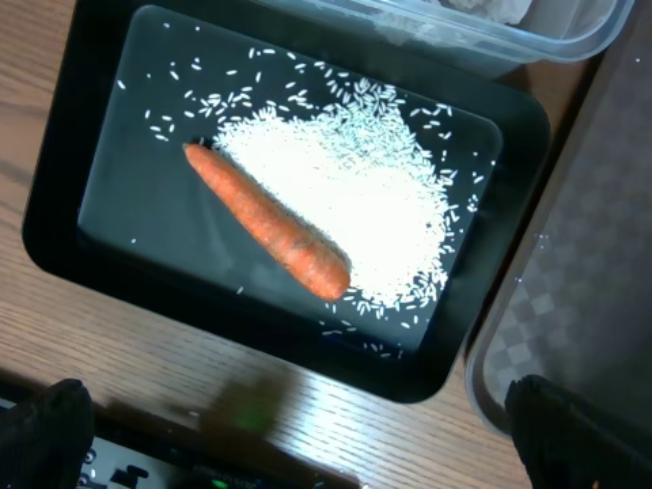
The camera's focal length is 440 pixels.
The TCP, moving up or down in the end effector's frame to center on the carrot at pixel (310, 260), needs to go 2.1 in down.
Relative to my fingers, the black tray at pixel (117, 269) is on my left.
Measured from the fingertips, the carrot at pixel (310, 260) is 6.9 in away.
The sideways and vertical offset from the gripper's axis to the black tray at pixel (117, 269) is 4.8 in to the left and 3.0 in down.
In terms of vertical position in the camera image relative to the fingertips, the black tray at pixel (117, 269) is further up.
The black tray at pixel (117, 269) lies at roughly 11.9 in from the camera.
